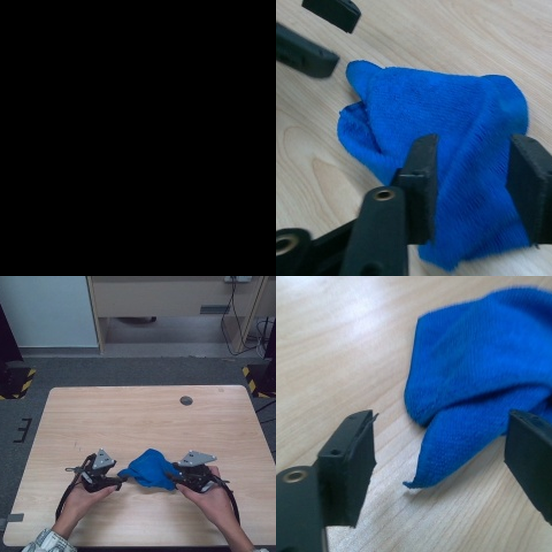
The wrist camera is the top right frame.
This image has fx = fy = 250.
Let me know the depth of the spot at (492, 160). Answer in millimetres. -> 152
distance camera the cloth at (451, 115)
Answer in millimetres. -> 168
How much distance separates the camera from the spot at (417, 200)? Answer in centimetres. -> 7.5
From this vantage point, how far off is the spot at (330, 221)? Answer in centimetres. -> 17.2
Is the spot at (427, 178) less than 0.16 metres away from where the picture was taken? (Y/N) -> Y
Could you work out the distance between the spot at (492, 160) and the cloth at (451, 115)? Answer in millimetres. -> 41
